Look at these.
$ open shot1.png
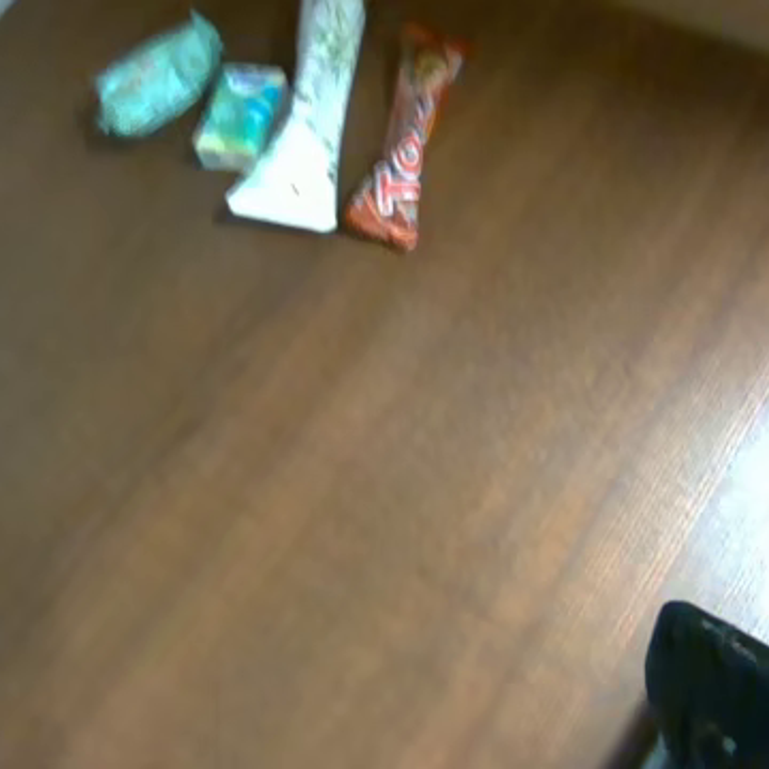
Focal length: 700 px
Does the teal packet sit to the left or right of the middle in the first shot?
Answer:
left
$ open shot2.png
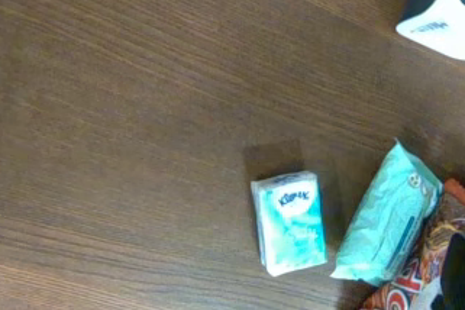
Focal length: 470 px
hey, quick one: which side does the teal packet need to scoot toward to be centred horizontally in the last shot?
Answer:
left
